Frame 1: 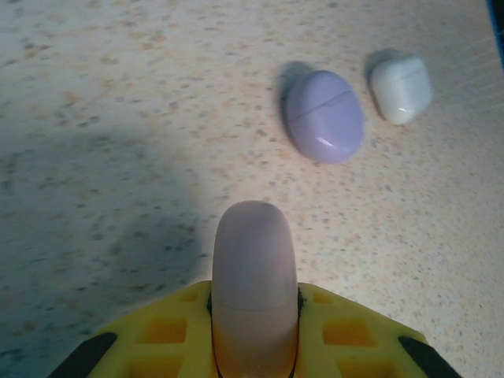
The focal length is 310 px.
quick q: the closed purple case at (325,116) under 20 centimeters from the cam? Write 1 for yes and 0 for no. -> 1
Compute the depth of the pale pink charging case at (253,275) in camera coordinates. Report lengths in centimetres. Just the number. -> 6.5
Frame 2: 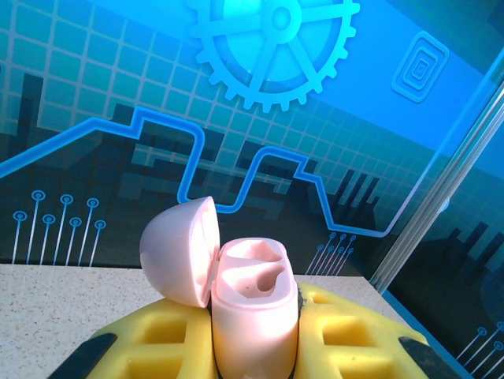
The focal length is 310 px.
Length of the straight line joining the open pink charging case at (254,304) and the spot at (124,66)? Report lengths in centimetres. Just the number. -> 44.1
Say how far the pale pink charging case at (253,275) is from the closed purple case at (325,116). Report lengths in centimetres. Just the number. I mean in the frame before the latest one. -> 10.6
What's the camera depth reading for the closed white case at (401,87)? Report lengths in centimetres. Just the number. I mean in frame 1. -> 20.2
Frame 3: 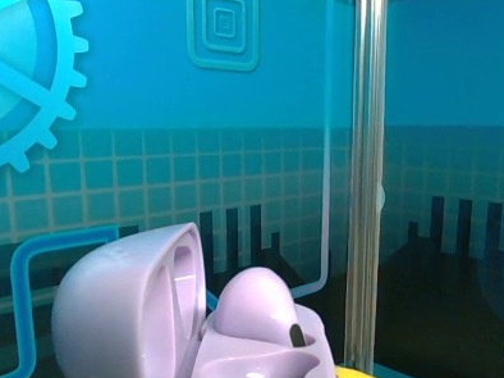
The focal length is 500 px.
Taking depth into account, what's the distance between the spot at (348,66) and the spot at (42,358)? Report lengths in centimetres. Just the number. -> 60.6
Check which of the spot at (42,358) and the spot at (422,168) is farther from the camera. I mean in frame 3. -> spot at (422,168)
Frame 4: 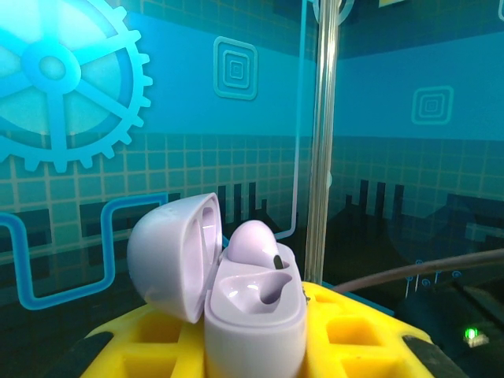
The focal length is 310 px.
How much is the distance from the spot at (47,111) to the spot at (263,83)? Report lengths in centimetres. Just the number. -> 42.2
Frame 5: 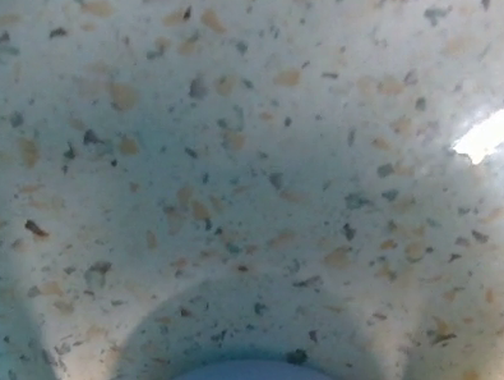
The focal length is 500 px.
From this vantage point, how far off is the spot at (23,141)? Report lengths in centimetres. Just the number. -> 7.0
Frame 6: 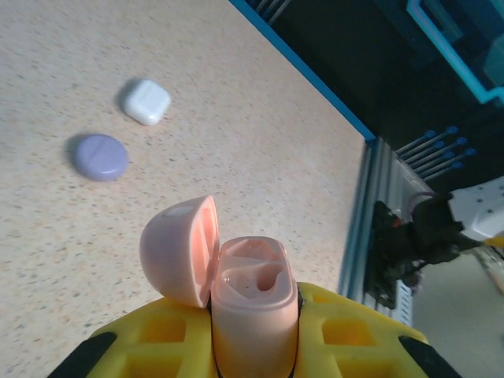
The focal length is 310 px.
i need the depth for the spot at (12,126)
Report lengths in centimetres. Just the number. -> 27.8
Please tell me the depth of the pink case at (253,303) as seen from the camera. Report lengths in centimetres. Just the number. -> 6.3
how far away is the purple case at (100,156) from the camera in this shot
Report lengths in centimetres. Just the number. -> 29.3
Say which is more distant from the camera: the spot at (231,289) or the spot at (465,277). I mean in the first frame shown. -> spot at (465,277)
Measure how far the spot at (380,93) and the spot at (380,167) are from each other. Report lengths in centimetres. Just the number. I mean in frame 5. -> 1.0
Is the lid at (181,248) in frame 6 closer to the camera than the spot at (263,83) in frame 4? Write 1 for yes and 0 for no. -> 1
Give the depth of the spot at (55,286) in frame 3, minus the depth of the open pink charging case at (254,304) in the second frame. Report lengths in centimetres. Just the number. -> 46.1
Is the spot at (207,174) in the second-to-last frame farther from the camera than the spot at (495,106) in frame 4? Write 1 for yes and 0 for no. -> 0
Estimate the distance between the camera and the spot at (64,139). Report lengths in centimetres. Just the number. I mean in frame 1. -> 9.9
